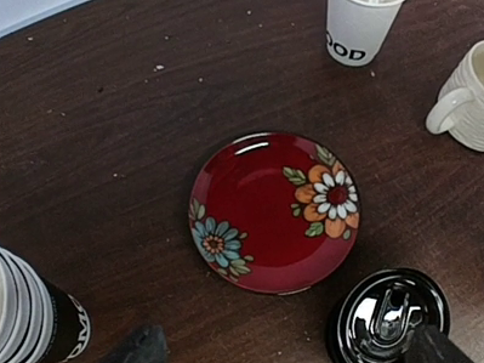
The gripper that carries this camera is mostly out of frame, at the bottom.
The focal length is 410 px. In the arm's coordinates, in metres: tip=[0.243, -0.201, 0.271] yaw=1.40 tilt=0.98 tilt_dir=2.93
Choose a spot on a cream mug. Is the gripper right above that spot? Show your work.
Cream mug: at (476, 114)
Where the gripper would land: (270, 361)
Gap right in the image ≈ 0.204 m
Gap up in the image ≈ 0.222 m
Image right, in the arm's axes = (cos(yaw), sin(yaw)) = (cos(1.40), sin(1.40)) = (0.170, 0.985)
Image up, in the arm's axes = (-sin(yaw), cos(yaw)) = (-0.985, 0.170)
Move = gap right * image right + gap up * image up = 0.204 * (0.170, 0.985) + 0.222 * (-0.985, 0.170) = (-0.184, 0.239) m
New position = tip + move = (0.243, -0.201) + (-0.184, 0.239) = (0.059, 0.038) m
Distance to move = sqrt((-0.184)^2 + 0.239^2) = 0.302 m
Lined up (within 0.02 m)? 0.302 >= 0.02, so no
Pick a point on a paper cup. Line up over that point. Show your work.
Paper cup: at (358, 23)
Where the gripper would land: (270, 361)
Gap right in the image ≈ 0.082 m
Gap up in the image ≈ 0.311 m
Image right, in the arm's axes = (cos(yaw), sin(yaw)) = (cos(1.40), sin(1.40)) = (0.170, 0.985)
Image up, in the arm's axes = (-sin(yaw), cos(yaw)) = (-0.985, 0.170)
Move = gap right * image right + gap up * image up = 0.082 * (0.170, 0.985) + 0.311 * (-0.985, 0.170) = (-0.292, 0.134) m
New position = tip + move = (0.243, -0.201) + (-0.292, 0.134) = (-0.049, -0.067) m
Distance to move = sqrt((-0.292)^2 + 0.134^2) = 0.321 m
Lined up already (within 0.02 m)? 0.321 >= 0.02, so no
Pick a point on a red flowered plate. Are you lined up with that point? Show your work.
Red flowered plate: at (274, 202)
Where the gripper would land: (270, 361)
Gap right in the image ≈ 0.002 m
Gap up in the image ≈ 0.146 m
Image right, in the arm's axes = (cos(yaw), sin(yaw)) = (cos(1.40), sin(1.40)) = (0.170, 0.985)
Image up, in the arm's axes = (-sin(yaw), cos(yaw)) = (-0.985, 0.170)
Move = gap right * image right + gap up * image up = 0.002 * (0.170, 0.985) + 0.146 * (-0.985, 0.170) = (-0.143, 0.027) m
New position = tip + move = (0.243, -0.201) + (-0.143, 0.027) = (0.100, -0.174) m
Distance to move = sqrt((-0.143)^2 + 0.027^2) = 0.146 m
Lined up (within 0.02 m)? 0.146 >= 0.02, so no
